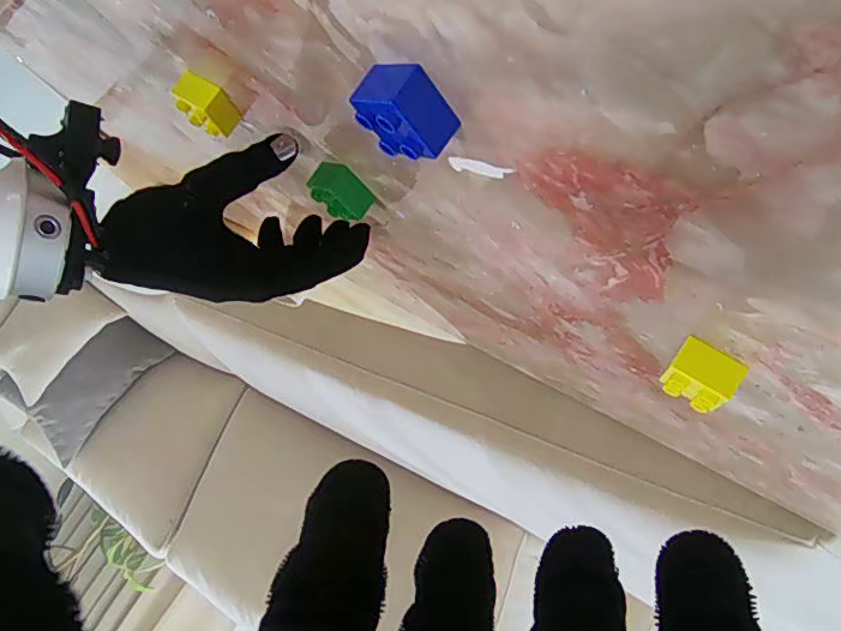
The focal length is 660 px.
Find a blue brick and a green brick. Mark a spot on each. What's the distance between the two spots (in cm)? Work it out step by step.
Blue brick: pixel (403, 108), depth ≈ 25.0 cm
Green brick: pixel (338, 190), depth ≈ 40.0 cm
Difference across the image ≈ 4.2 cm
Depth difference = 40.0 − 25.0 = 15.0 cm
Distance = √(difference across the image² + depth difference²) = √(4.2² + 15.0²) = 15.6 cm
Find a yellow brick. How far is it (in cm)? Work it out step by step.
Pixel: (702, 376)
Opposite edges: (673, 360), (733, 395)
Size in the image = √((733 − 673)² + (395 − 360)²) = 69 px
True size ≈ 3.3 cm
Distance from the camera = focal length × true size / size in the image = 660 × 3.3 / 69 = 31.6 cm
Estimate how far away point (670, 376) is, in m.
0.332
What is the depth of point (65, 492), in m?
0.827
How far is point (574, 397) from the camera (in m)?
0.594
